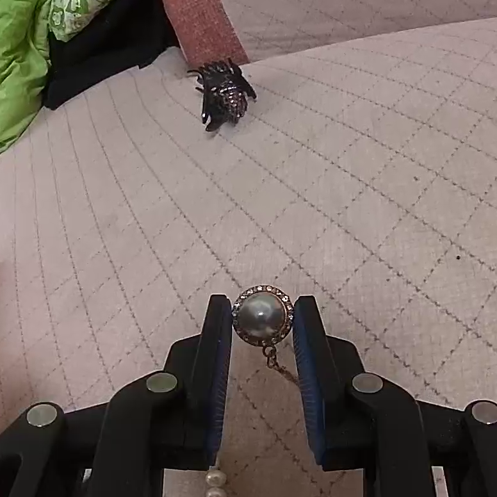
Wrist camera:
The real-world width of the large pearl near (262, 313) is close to 1.5 centimeters.
